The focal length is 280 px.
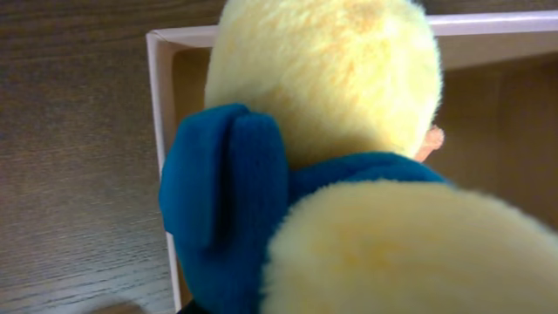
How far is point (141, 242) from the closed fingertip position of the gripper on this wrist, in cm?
12.8

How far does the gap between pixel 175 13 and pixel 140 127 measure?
72 millimetres

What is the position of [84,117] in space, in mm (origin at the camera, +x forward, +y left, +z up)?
(173, 121, 25)

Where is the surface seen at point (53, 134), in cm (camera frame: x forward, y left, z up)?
(17.3, 14.0, 1.4)

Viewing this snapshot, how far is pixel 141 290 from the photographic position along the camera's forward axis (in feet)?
0.618

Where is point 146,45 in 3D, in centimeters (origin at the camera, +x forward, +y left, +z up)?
(17.0, 8.1, 6.8)

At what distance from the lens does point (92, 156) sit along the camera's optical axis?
17.6 cm

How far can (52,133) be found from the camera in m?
0.173

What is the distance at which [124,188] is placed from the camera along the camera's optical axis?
0.180m

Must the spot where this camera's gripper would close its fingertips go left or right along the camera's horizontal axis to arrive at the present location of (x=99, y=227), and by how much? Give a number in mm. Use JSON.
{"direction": "left", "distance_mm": 116}

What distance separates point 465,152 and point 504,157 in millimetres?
25

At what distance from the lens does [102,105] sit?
0.173 meters

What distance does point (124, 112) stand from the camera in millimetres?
174

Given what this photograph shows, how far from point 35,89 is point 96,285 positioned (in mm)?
130

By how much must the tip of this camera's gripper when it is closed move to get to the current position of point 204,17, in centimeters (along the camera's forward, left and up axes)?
(7.5, 4.5, 11.9)

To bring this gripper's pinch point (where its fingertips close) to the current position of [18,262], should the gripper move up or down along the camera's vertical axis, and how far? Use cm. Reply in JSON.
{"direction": "down", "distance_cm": 3.4}

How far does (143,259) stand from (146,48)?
135 millimetres

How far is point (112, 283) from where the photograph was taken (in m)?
0.187

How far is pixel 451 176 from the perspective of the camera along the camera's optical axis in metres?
0.189

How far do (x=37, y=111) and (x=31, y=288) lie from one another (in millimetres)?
116

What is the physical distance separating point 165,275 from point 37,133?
120 millimetres

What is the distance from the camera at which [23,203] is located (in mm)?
177
